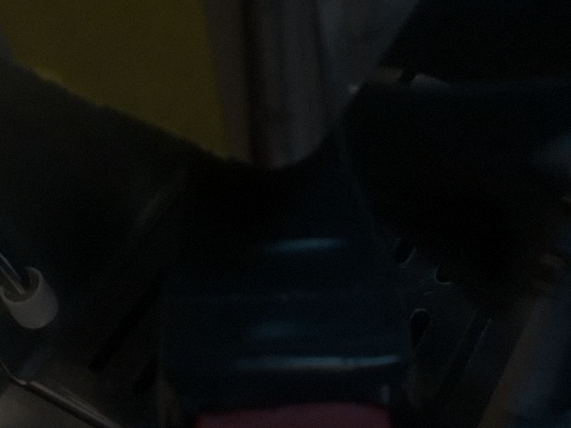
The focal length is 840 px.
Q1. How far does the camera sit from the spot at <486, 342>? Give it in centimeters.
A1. about 25.6 centimeters

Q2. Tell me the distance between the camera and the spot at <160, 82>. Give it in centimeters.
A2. about 7.5 centimeters

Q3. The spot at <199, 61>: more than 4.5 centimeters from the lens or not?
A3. yep

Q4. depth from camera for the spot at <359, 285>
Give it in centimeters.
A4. about 8.8 centimeters

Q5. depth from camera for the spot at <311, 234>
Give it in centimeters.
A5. about 9.2 centimeters

